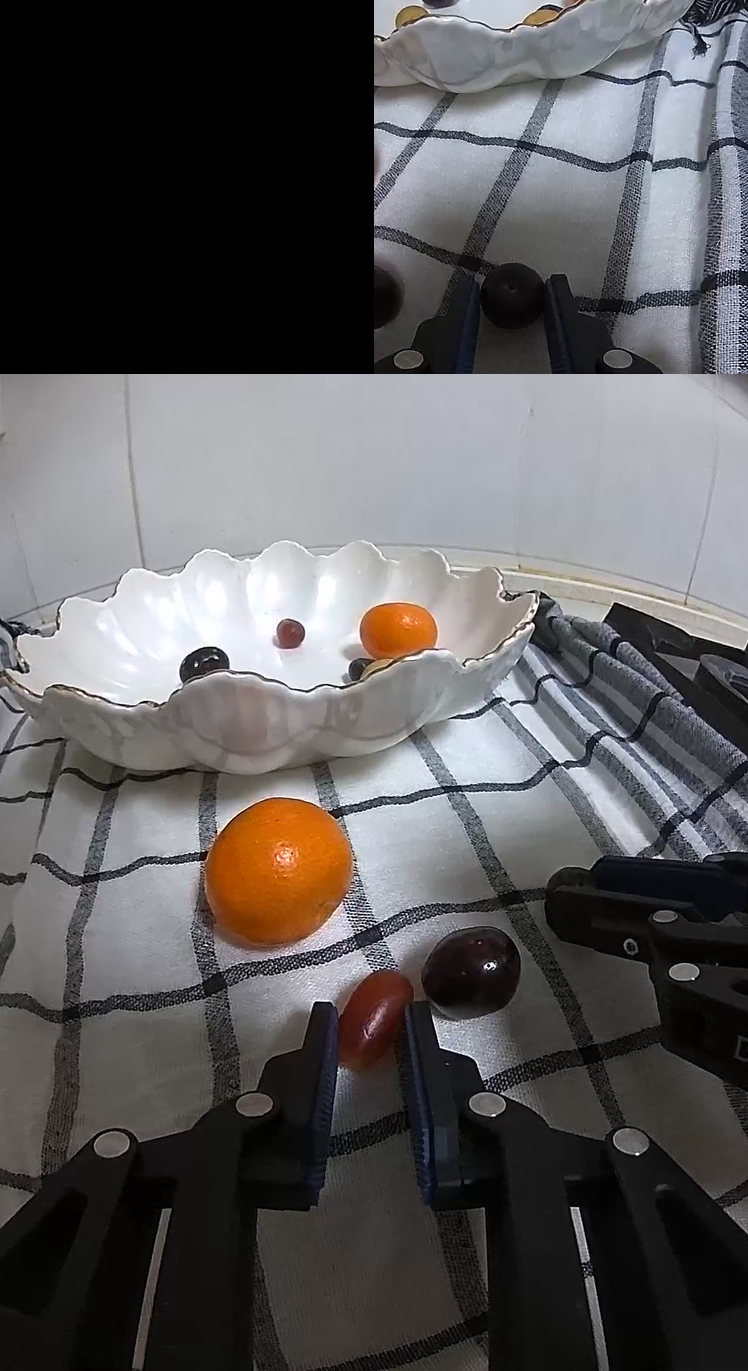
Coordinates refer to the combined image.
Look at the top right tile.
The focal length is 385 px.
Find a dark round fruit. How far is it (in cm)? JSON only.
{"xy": [512, 308], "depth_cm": 11.6}
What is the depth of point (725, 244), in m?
0.117
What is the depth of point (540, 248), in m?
0.141
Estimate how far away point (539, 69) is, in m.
0.160
